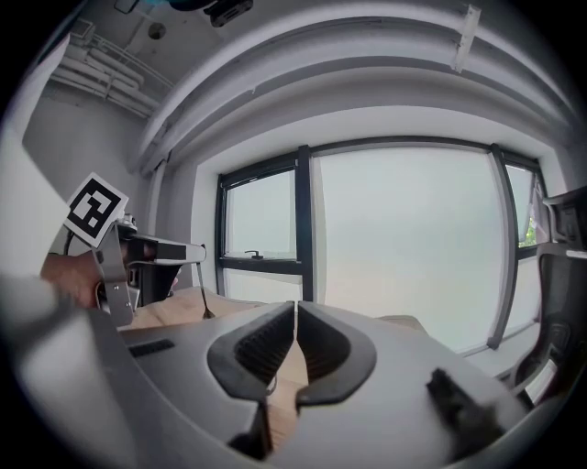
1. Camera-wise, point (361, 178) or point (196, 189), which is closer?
point (361, 178)
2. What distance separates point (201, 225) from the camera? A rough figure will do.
1114 millimetres
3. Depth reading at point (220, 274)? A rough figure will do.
1243 millimetres
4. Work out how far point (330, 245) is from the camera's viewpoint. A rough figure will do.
950 millimetres
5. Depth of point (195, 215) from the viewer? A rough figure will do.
1063 millimetres
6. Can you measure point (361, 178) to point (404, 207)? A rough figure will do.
357 millimetres
